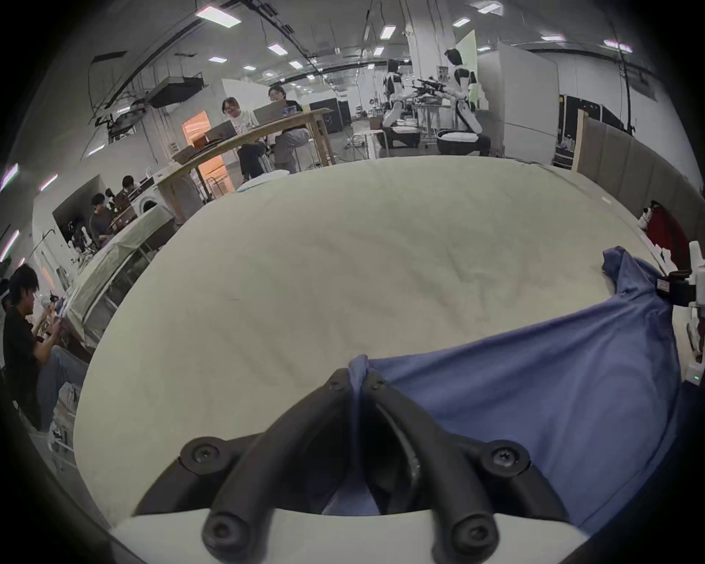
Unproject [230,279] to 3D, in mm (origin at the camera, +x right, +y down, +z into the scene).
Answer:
(-217, -5, 331)

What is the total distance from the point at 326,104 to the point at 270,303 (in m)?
8.062

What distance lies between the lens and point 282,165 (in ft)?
6.374

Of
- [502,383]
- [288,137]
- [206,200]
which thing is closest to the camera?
[502,383]

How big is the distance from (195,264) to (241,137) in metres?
1.363

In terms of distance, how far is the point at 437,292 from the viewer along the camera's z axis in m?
0.240

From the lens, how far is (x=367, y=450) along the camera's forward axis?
3.11 inches

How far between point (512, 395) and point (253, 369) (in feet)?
0.857

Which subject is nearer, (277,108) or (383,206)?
(383,206)

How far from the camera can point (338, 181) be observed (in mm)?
587

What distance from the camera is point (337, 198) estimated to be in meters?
0.492

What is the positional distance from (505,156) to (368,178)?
295.3 cm

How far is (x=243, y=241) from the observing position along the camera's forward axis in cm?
42.2

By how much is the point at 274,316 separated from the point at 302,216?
275 mm

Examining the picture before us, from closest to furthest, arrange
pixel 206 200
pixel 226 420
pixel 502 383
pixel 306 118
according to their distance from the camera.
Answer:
pixel 502 383 → pixel 226 420 → pixel 306 118 → pixel 206 200

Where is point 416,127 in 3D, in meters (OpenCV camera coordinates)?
(1.050, -2.547, 2.732)

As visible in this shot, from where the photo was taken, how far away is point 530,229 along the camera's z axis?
29.7 cm

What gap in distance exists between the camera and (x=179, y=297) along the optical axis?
0.327m

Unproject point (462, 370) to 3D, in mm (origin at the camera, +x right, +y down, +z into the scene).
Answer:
(93, 75, 153)

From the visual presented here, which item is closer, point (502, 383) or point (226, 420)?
point (502, 383)

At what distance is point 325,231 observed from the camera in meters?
0.383

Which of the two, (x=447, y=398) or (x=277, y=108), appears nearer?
(x=447, y=398)

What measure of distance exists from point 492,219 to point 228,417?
508 millimetres
